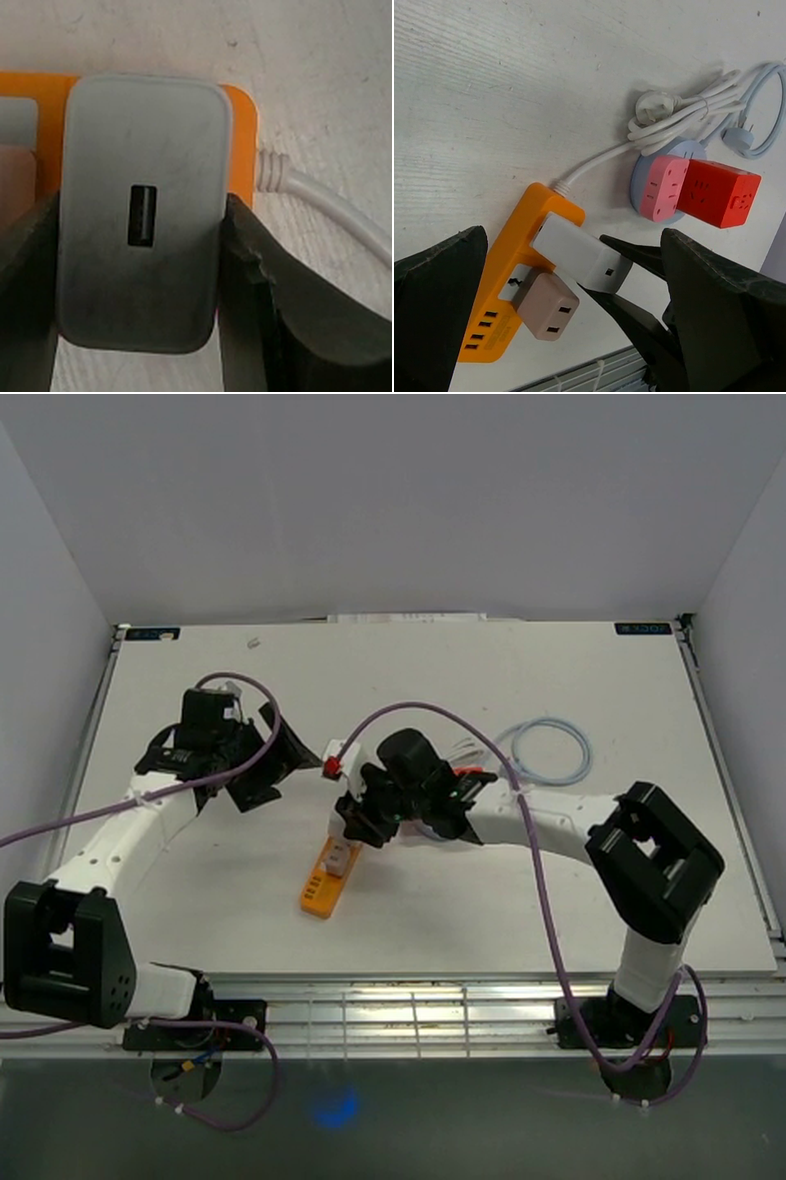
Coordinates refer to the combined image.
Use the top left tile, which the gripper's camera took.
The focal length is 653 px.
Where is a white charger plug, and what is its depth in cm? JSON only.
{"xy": [145, 210], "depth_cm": 12.3}
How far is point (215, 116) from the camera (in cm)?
12.3
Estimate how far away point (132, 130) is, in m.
0.122
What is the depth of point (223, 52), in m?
0.219
